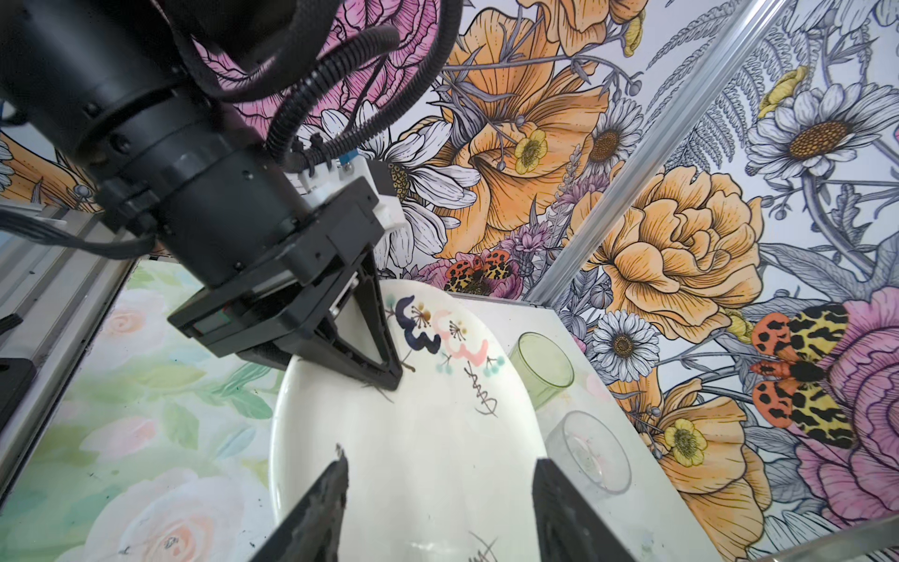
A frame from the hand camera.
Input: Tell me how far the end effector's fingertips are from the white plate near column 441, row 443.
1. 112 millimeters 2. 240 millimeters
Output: 1. 112 millimeters
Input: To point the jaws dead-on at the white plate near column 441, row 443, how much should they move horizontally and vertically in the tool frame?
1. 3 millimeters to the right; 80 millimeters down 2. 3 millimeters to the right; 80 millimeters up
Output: 1. 3 millimeters to the right; 80 millimeters down
